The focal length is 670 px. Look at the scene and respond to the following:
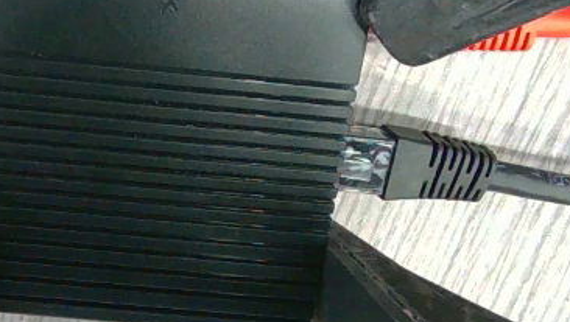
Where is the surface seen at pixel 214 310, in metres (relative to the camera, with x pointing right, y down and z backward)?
(-0.014, 0.028, -0.127)

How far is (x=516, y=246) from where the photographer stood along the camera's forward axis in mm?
167

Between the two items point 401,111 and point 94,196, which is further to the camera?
point 401,111

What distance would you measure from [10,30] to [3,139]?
0.02 metres

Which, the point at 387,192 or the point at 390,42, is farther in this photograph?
the point at 387,192

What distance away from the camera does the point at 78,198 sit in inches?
4.52

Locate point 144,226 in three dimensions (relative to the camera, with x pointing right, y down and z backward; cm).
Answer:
(-2.5, 1.2, -11.9)

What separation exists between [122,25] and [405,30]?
4.5cm

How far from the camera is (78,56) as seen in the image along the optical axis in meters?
0.11

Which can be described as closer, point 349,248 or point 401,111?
point 349,248

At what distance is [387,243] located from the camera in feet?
0.53

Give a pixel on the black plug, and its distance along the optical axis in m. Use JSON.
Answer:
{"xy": [422, 167], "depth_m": 0.138}

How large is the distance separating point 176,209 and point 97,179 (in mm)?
15

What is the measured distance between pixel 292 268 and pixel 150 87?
0.140ft

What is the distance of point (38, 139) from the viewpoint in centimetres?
11.1

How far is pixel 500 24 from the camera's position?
0.352ft

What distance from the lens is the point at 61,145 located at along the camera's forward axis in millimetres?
112

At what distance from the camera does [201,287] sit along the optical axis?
0.12m
